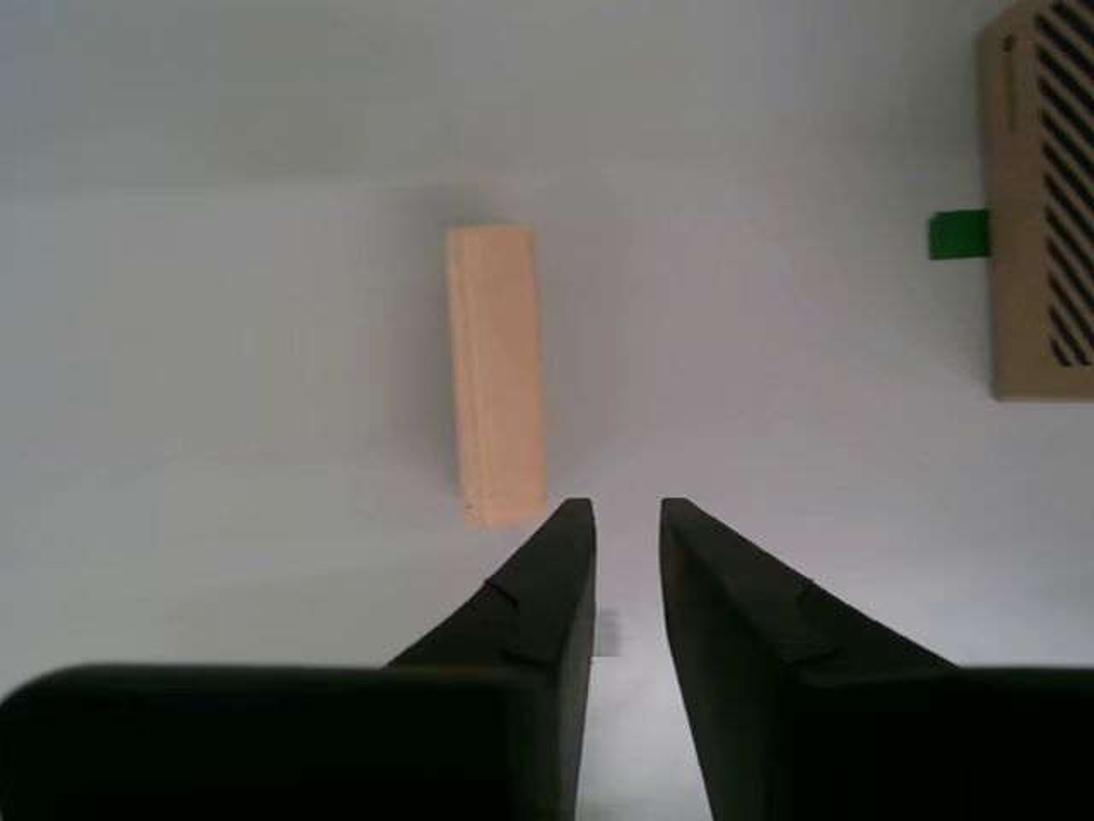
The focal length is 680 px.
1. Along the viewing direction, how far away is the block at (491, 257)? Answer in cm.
27.1 cm
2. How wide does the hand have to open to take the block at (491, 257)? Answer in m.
0.034 m
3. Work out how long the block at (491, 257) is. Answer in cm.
12.2 cm
